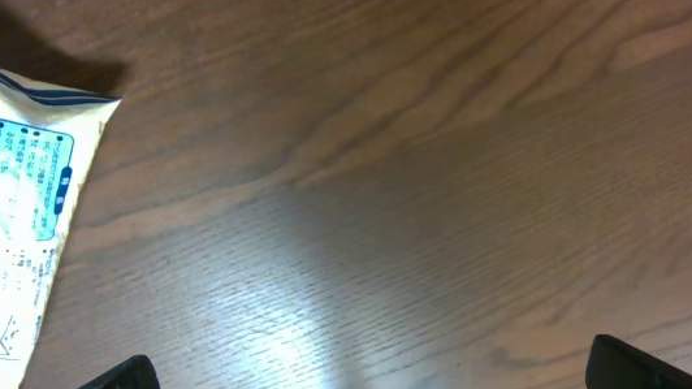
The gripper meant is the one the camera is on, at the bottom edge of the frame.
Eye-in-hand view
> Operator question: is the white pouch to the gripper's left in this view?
Yes.
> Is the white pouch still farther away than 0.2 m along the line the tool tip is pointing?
No.
